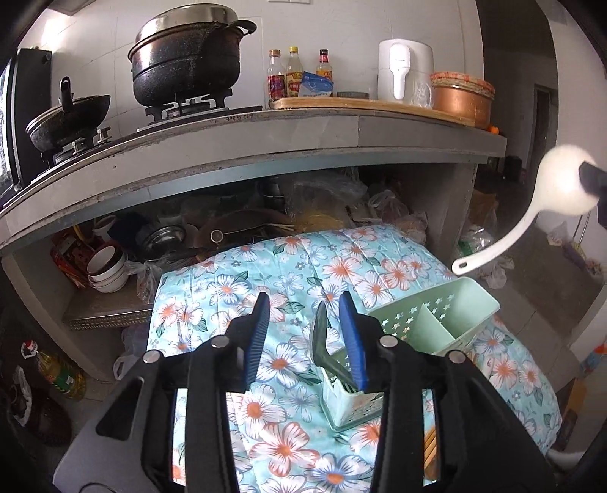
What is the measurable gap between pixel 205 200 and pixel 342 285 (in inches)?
21.73

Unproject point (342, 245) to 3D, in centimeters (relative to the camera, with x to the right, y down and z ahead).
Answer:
(7.4, 0.9, 45.3)

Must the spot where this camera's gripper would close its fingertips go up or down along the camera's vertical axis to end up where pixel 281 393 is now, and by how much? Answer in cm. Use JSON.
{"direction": "down", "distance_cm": 14.8}

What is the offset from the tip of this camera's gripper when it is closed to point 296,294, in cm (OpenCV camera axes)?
(-1.3, 5.2, 24.3)

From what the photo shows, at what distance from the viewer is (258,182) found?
863 millimetres

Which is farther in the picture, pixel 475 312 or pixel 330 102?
pixel 330 102

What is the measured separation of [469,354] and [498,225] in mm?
2073

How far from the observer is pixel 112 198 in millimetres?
308

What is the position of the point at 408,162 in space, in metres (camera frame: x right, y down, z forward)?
(0.240, -0.184, 0.483)

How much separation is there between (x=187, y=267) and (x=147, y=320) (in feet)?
0.91

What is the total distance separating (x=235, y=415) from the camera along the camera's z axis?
0.21 meters

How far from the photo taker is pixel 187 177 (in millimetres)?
350

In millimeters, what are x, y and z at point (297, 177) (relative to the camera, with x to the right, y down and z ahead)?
(-18, -156, 558)

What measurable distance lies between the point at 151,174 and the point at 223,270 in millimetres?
213

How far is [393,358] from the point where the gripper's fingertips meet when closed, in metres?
0.07

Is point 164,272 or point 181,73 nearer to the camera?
point 181,73

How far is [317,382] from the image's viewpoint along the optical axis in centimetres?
26.0

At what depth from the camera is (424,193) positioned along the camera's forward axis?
0.71 m

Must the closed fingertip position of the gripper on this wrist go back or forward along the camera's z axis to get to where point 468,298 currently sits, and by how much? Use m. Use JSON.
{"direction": "forward", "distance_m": 0.084}

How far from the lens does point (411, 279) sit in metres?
0.39

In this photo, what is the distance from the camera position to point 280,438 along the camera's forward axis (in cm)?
18.9

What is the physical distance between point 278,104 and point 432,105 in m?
0.54

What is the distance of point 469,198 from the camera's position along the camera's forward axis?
2.102ft

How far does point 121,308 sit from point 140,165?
18.87 inches

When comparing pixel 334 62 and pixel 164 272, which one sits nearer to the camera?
pixel 164 272

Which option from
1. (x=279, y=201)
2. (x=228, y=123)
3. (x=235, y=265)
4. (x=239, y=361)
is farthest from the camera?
(x=279, y=201)

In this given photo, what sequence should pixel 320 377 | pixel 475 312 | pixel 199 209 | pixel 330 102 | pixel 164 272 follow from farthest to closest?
1. pixel 199 209
2. pixel 164 272
3. pixel 330 102
4. pixel 320 377
5. pixel 475 312
